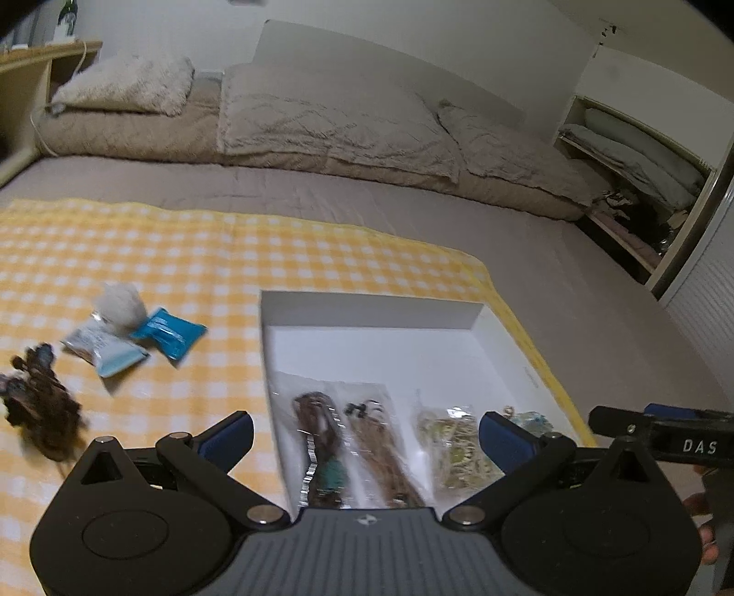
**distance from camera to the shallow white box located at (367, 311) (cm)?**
~42.1 cm

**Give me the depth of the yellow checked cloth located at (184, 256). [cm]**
~43.1 cm

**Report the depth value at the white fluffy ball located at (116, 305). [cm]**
~29.2 cm

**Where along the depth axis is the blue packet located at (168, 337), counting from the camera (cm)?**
~31.8 cm

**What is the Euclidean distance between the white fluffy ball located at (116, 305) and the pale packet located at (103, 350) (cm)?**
~5.6 cm

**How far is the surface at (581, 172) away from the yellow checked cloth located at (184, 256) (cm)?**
~166.6 cm

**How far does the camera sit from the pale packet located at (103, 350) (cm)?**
~26.2 cm

